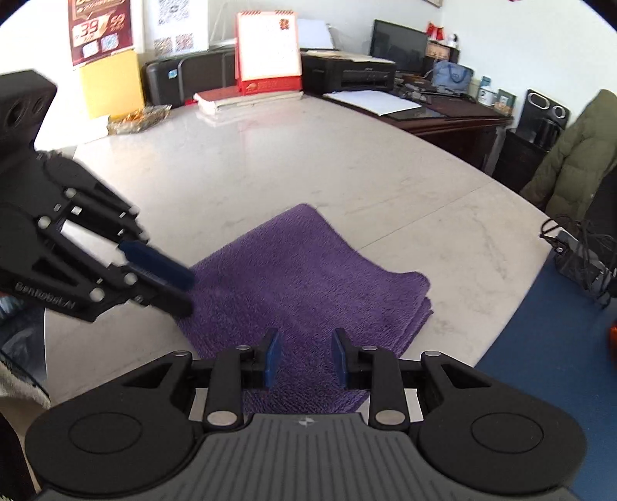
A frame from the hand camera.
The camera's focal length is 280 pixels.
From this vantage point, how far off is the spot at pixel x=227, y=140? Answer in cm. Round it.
49
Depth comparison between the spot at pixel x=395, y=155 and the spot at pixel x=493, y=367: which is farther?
spot at pixel x=395, y=155
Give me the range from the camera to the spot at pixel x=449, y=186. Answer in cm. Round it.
40
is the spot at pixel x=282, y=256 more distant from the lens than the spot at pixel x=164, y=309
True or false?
True.
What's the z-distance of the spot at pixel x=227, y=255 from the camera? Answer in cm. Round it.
23
